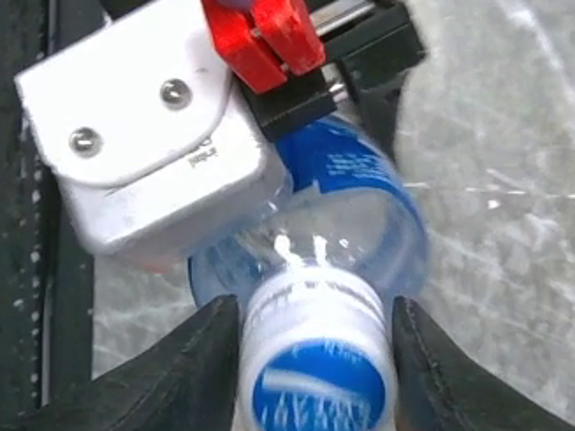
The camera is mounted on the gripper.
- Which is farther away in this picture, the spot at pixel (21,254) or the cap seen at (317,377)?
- The spot at pixel (21,254).
